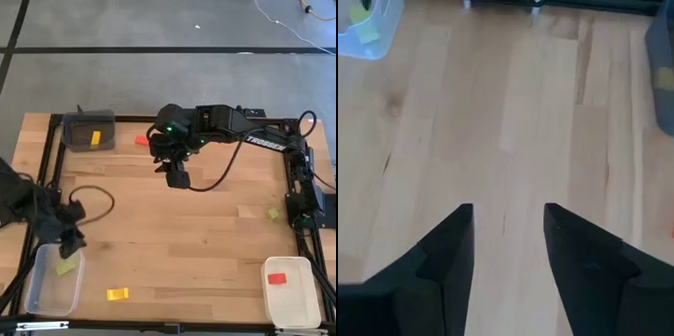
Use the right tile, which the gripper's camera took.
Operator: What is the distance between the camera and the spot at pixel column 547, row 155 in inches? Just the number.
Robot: 16.0
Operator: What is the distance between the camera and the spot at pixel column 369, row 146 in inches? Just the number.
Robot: 15.8
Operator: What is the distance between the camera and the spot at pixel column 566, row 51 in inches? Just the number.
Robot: 17.8
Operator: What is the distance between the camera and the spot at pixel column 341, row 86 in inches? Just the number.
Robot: 16.8
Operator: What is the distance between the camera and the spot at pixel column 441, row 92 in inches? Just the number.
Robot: 16.8
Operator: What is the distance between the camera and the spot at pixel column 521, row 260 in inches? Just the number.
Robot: 14.4
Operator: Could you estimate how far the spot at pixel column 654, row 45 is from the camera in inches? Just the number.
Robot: 16.8
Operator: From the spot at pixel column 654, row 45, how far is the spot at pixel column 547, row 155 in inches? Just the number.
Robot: 8.4
